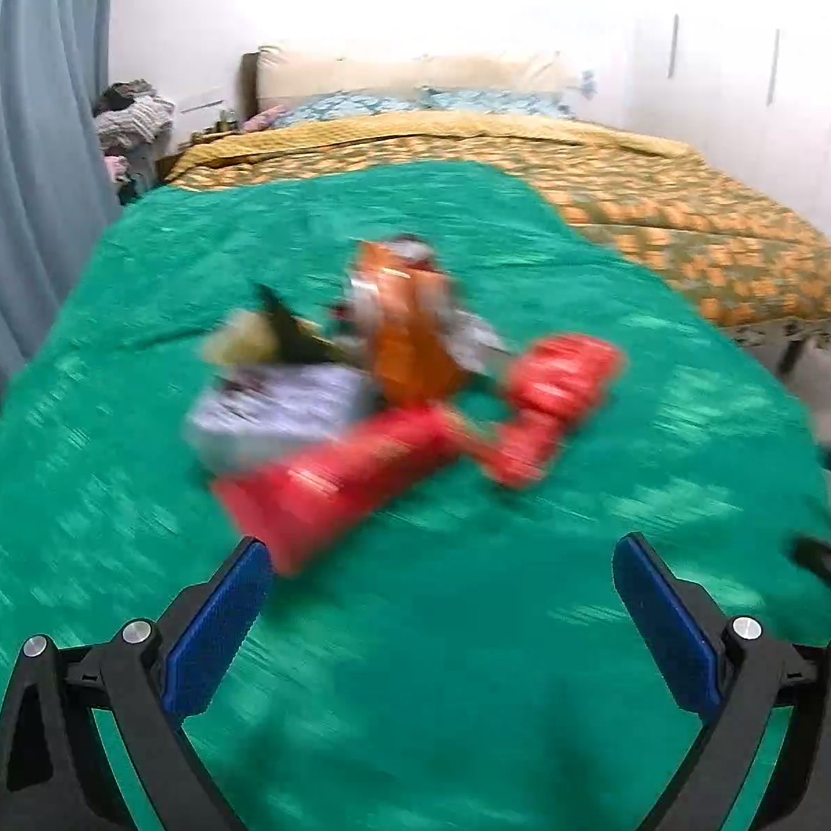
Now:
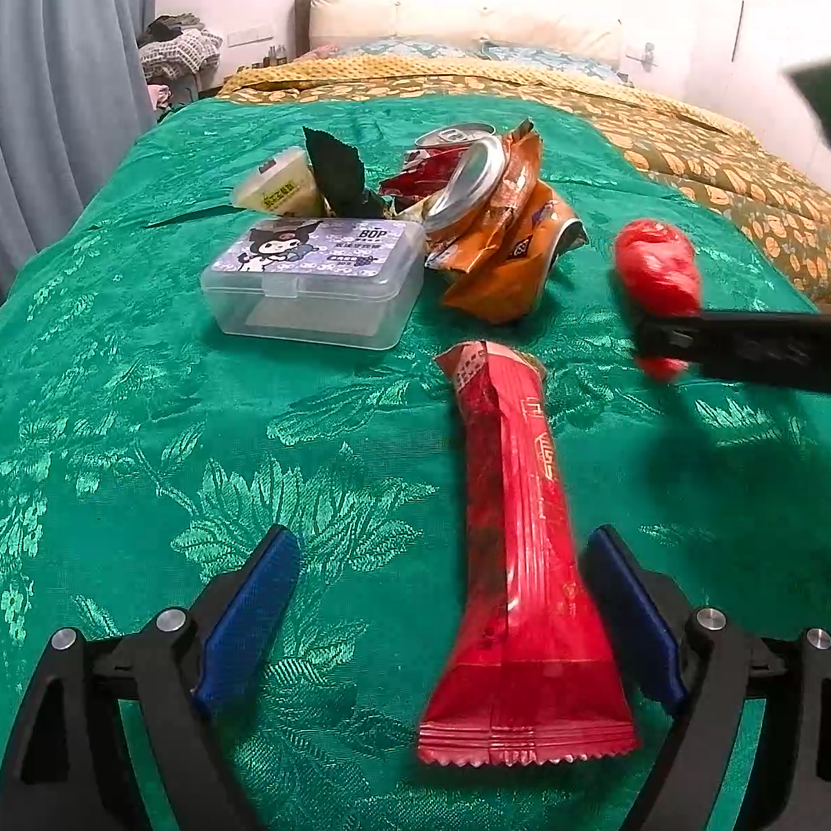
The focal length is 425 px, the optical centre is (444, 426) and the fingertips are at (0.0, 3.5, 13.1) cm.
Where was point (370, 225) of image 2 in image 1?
[313, 376]
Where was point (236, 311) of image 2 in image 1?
[215, 459]
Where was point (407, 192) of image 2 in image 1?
[346, 315]
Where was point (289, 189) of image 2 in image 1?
[250, 350]
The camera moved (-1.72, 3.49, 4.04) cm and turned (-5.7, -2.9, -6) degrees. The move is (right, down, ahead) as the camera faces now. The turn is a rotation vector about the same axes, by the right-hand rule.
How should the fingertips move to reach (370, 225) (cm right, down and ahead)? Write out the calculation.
Same point in image 1: (313, 376)
Lens distortion: too large to triangulate
Depth ≈ 17.2 cm
Right of the camera ≈ -3.3 cm
Down from the camera ≈ -8.9 cm
From the fingertips = (right, down, depth) - fingertips = (-3.3, -8.9, 17.2) - (0.0, 3.5, 13.1) = (-3.3, -12.4, 4.1) cm
Between the fingers? no
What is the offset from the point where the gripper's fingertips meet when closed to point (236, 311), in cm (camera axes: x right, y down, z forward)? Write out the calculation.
Same point in image 1: (215, 459)
Lens distortion: too large to triangulate
Depth ≈ 16.3 cm
Right of the camera ≈ -9.0 cm
Down from the camera ≈ -4.9 cm
From the fingertips = (right, down, depth) - fingertips = (-9.0, -4.9, 16.3) - (0.0, 3.5, 13.1) = (-9.0, -8.4, 3.2) cm
Between the fingers? no
